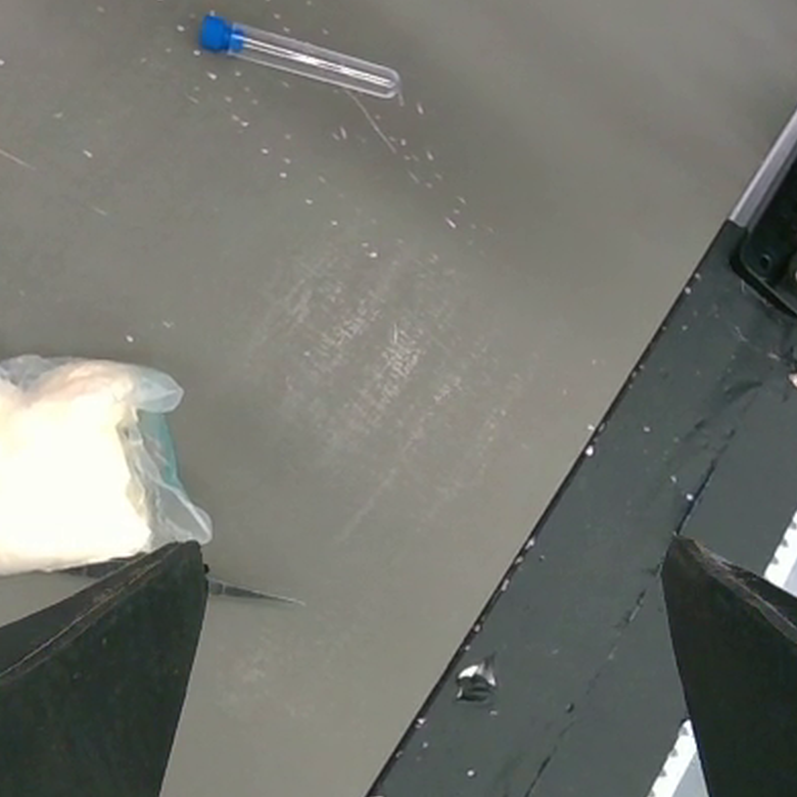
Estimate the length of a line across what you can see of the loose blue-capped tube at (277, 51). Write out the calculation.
Physical size ≈ 9.0 cm
Endpoints: (201, 30), (400, 85)
Apparent size = √((400 − 201)² + (85 − 30)²) = 206 px
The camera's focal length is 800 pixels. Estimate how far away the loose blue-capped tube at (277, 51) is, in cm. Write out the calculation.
Depth = focal length × physical size ÷ apparent size = 800 × 9.0 ÷ 206 = 35.0 cm
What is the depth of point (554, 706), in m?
0.364
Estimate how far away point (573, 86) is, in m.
0.398
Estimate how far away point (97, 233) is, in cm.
32.5
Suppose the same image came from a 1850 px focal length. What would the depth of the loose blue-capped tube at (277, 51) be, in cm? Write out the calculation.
Depth = focal length × physical size ÷ apparent size = 1850 × 9.0 ÷ 206 = 80.8 cm
